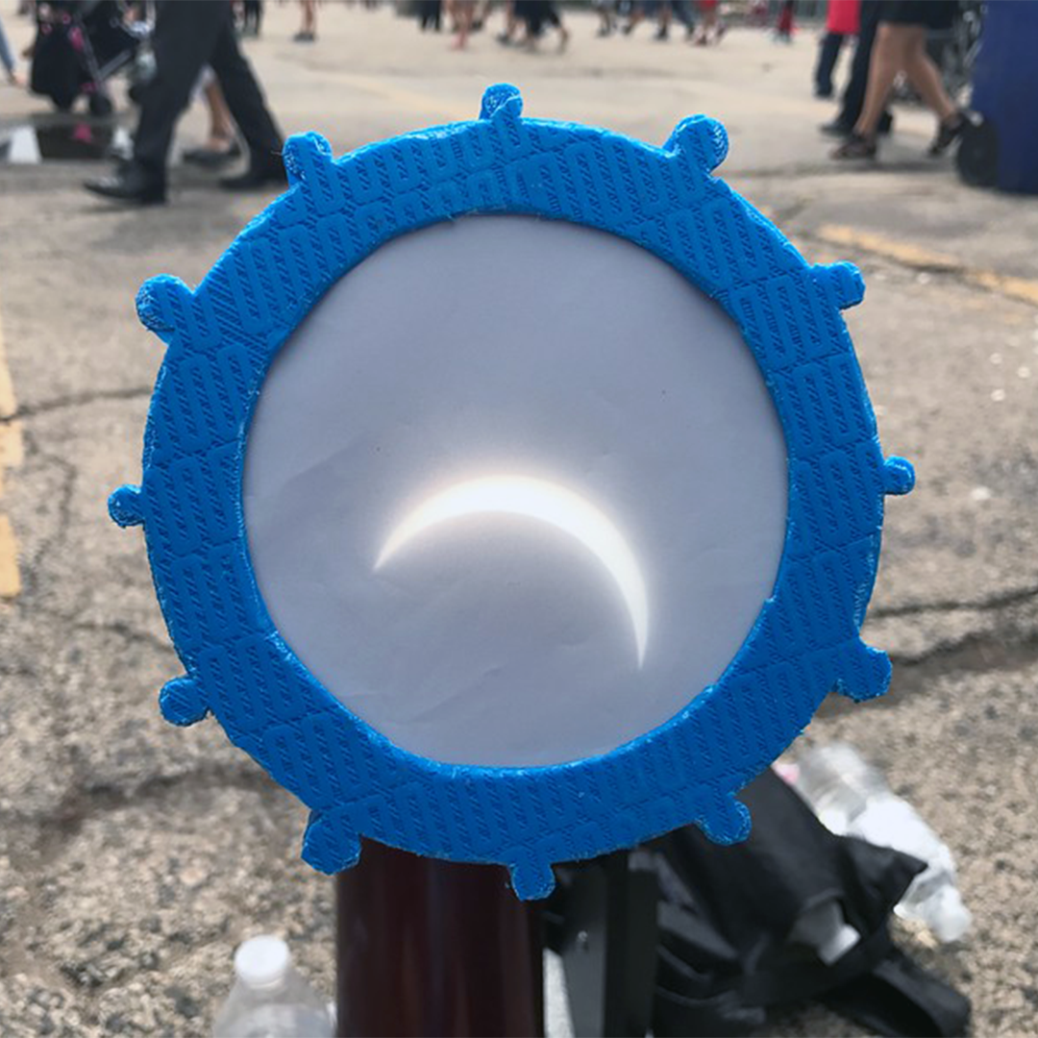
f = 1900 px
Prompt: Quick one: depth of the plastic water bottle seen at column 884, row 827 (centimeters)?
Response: Approx. 143.1 cm.

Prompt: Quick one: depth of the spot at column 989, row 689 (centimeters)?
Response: Approx. 166.6 cm.

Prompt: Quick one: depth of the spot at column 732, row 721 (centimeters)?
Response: Approx. 101.9 cm.

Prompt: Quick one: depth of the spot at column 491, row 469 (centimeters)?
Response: Approx. 100.2 cm.

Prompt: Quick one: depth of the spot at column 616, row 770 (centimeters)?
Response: Approx. 101.5 cm.

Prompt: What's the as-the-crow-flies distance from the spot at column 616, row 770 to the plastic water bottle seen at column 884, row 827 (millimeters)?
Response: Approx. 482 mm.

